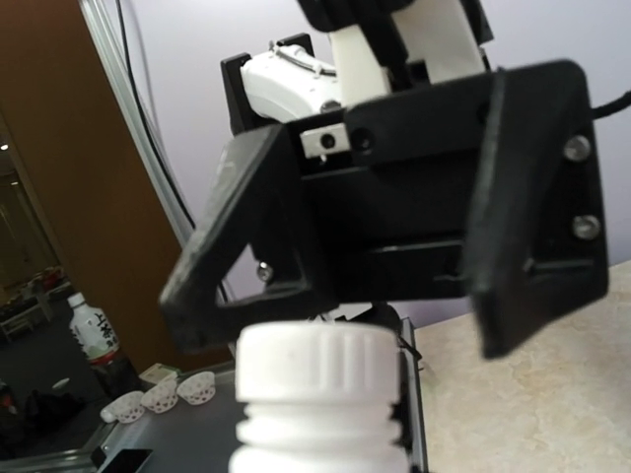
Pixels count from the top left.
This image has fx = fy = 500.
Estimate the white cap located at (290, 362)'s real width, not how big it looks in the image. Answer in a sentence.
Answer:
Edge to edge, the white cap located at (290, 362) spans 1.2 centimeters.
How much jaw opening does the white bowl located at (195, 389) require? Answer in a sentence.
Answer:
The real-world width of the white bowl located at (195, 389) is close to 6.2 centimeters.
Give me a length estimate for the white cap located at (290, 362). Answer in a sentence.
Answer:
Lengthwise, the white cap located at (290, 362) comes in at around 2.8 centimeters.
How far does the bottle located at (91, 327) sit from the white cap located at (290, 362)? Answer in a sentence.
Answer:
The distance from the white cap located at (290, 362) to the bottle located at (91, 327) is 91.8 centimeters.
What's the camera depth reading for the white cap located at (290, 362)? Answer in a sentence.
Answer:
The distance between the lens and the white cap located at (290, 362) is 7.8 centimeters.
